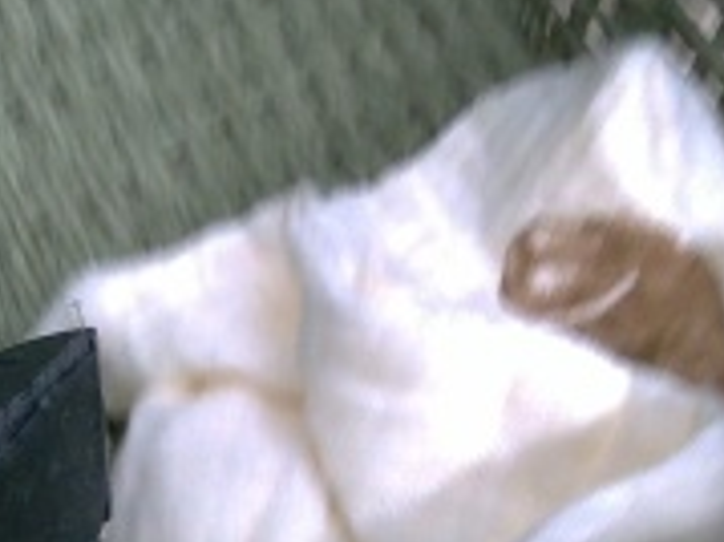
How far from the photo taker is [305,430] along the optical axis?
0.131 meters

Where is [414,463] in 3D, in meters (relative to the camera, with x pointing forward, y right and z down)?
(0.119, 0.007, 0.026)

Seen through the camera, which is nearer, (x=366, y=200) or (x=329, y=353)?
(x=329, y=353)

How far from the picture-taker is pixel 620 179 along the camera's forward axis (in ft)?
0.466

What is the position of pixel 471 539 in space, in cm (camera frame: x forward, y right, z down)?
(11.2, 1.4, 3.5)

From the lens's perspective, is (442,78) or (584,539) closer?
(584,539)

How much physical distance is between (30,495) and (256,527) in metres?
0.052

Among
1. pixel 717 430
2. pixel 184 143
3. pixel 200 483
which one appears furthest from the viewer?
pixel 184 143

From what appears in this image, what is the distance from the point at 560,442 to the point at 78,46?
0.137m

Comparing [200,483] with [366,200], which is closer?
[200,483]

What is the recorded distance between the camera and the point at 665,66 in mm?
148

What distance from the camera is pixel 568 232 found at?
0.479 feet

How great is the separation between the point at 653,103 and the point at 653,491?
69 mm

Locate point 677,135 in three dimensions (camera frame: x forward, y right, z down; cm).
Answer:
(14.5, 5.2, -2.2)

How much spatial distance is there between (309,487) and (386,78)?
10.1cm

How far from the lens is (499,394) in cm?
12.1

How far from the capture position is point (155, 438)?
13.6cm

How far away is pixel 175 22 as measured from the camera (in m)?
0.197

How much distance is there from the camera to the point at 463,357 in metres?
0.124

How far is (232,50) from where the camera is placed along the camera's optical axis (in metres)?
0.195

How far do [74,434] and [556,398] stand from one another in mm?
64

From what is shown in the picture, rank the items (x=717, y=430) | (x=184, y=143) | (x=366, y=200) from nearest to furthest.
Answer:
1. (x=717, y=430)
2. (x=366, y=200)
3. (x=184, y=143)

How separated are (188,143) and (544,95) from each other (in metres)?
0.074
